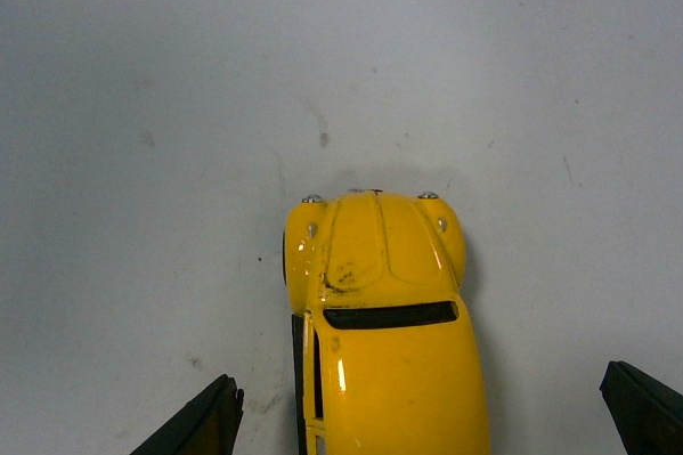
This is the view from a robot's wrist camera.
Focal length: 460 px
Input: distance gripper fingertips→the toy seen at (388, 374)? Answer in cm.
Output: About 0.6 centimeters.
